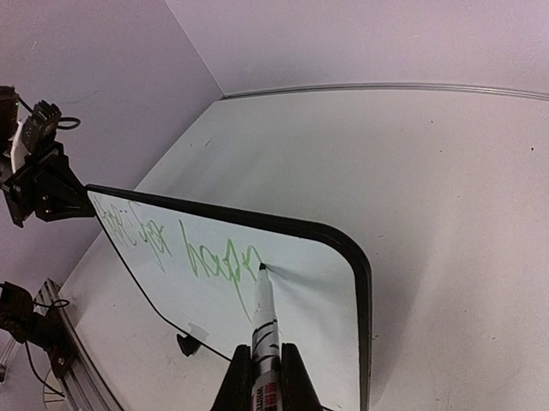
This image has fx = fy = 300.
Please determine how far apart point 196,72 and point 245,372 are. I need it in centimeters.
approximately 87.8 centimeters
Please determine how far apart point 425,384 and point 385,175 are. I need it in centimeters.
approximately 27.6 centimeters
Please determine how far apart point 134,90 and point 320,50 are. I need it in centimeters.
approximately 47.2 centimeters
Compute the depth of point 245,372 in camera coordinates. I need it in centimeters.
approximately 7.4 centimeters
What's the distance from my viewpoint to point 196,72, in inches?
approximately 31.5 inches
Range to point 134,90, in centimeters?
approximately 67.2 centimeters
